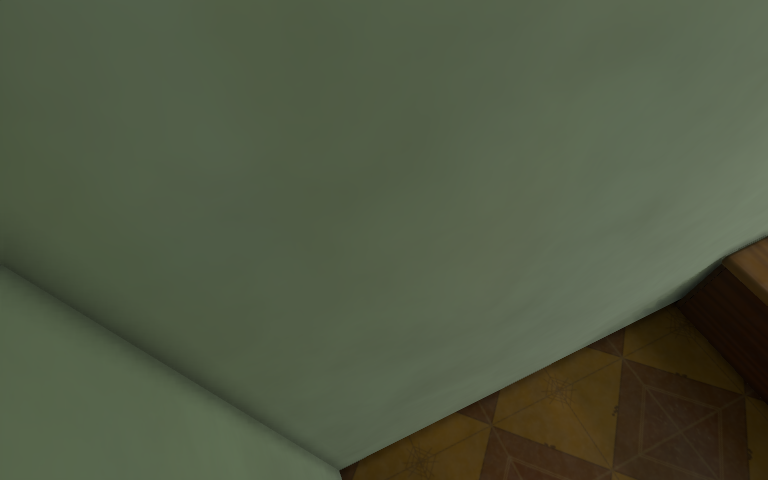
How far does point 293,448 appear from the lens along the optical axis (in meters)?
0.983

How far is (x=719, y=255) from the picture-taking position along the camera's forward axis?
4.650ft

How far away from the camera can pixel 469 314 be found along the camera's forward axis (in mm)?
830

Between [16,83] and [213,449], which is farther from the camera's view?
[213,449]

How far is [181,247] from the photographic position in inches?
14.83

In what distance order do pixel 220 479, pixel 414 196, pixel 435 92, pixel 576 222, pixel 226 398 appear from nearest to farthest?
1. pixel 435 92
2. pixel 414 196
3. pixel 220 479
4. pixel 226 398
5. pixel 576 222

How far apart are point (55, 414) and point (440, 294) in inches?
20.09

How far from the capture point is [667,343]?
5.523ft

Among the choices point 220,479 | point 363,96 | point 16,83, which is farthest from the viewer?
point 220,479

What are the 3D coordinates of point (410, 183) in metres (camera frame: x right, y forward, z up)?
(0.027, 0.442, 0.058)

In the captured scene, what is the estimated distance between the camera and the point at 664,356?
65.24 inches

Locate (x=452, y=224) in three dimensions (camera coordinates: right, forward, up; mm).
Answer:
(87, 541, 20)

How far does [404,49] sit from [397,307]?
1.398ft

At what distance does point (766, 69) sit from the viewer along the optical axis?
0.573 m

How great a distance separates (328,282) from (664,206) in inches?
27.01

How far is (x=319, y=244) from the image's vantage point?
457 millimetres

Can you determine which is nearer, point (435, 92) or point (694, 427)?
point (435, 92)

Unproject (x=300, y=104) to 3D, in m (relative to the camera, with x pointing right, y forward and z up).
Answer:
(-0.062, 0.316, 0.100)

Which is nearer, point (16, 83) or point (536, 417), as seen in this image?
point (16, 83)

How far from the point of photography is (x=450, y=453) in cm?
153.3

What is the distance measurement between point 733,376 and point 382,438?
52.42 inches

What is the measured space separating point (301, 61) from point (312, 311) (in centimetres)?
34.9

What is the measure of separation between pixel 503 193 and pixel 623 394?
1.441 m
